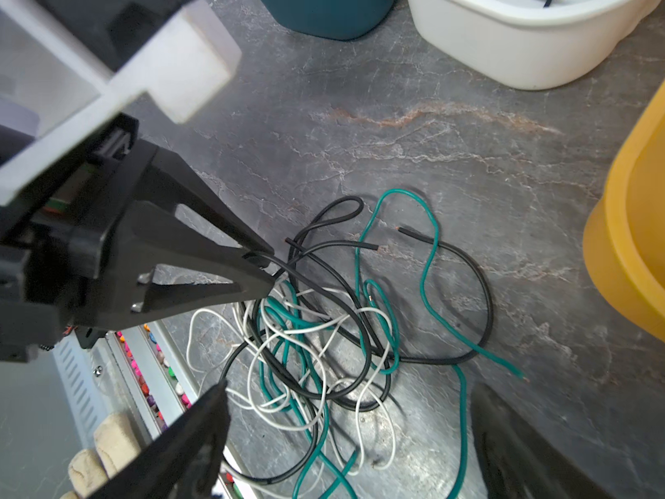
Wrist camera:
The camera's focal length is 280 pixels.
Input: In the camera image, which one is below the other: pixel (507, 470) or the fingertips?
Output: pixel (507, 470)
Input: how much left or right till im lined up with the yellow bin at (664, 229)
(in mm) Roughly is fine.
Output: right by 163 mm
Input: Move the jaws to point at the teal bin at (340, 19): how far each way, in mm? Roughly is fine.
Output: left by 4 mm; up by 136 mm
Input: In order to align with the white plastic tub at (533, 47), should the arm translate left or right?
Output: right
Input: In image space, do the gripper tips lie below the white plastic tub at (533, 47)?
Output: yes
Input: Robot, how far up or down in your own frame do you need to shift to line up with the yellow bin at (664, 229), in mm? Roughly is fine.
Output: up by 28 mm
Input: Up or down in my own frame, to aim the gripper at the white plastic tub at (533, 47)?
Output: up
